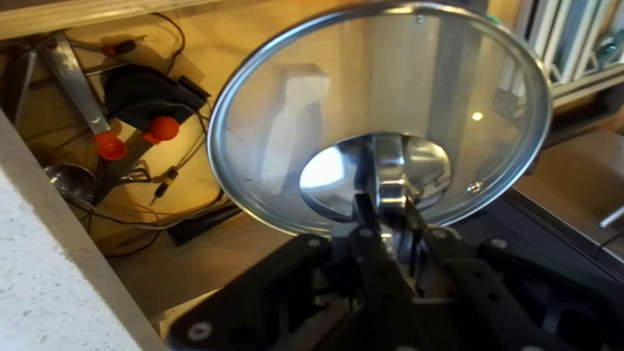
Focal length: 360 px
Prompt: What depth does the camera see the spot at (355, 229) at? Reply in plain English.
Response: 0.13m or so.

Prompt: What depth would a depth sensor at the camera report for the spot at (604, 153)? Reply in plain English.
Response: The depth is 1.73m.

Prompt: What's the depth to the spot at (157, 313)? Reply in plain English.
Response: Maybe 0.31m.

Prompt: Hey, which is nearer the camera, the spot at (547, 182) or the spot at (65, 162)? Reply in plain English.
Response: Going with the spot at (65, 162).

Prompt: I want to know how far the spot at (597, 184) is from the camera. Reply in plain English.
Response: The spot at (597, 184) sits about 1.60m away.

